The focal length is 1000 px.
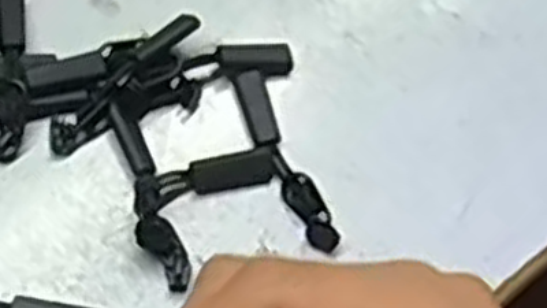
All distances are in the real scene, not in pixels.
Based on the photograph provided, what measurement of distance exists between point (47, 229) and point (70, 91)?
4.2cm

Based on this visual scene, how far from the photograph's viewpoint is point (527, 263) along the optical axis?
29.8 centimetres

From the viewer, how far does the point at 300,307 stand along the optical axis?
194 millimetres

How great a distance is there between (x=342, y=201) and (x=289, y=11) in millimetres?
66

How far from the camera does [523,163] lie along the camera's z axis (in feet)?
1.025

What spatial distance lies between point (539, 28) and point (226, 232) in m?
0.126

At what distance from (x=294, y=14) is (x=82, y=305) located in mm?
116

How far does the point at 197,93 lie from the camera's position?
11.78 inches

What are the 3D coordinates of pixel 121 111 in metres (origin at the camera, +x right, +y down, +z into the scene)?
(-0.044, -0.012, 0.289)

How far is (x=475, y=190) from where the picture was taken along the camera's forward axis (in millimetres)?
306

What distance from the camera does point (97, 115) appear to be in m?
0.287

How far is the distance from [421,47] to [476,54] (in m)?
0.018

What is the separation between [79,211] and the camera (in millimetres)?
279

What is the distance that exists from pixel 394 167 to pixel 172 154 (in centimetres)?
6.5

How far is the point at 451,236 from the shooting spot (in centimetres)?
29.8

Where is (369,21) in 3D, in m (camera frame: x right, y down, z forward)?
(0.030, -0.043, 0.325)

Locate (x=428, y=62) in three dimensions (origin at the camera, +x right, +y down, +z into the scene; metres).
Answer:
(0.048, -0.029, 0.322)

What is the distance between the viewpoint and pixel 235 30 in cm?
31.4
